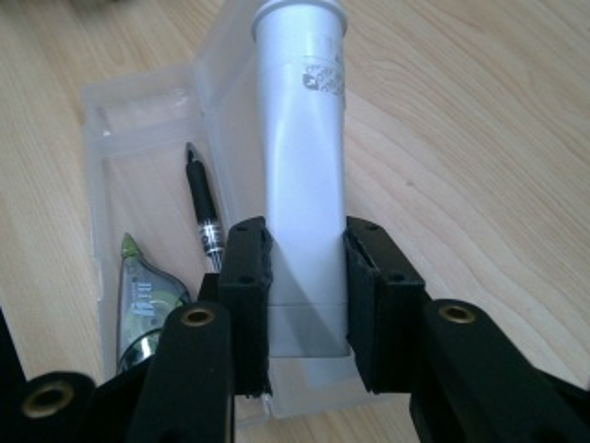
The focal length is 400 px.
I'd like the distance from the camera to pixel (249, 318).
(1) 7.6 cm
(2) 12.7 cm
(1) 7.6 cm
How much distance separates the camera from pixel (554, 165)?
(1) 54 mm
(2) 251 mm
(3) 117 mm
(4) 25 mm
(2) 251 mm
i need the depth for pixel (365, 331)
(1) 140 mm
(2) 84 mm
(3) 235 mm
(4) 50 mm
(2) 84 mm
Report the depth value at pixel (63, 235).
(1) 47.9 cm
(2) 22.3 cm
(2) 22.3 cm
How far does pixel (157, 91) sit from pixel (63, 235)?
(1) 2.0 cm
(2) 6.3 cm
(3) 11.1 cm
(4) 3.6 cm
(3) 11.1 cm
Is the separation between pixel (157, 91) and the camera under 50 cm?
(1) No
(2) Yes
(2) Yes
